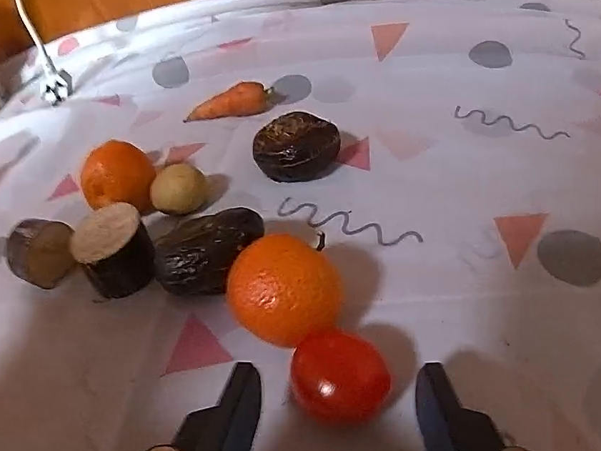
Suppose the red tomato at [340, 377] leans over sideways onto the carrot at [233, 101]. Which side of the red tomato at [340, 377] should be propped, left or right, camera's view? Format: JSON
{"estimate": "left"}

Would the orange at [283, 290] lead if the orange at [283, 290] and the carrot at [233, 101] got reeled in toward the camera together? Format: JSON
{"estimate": "yes"}

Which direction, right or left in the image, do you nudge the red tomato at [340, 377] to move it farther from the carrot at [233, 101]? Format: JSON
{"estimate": "right"}

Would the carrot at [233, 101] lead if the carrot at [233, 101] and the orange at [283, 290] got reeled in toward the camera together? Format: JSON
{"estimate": "no"}

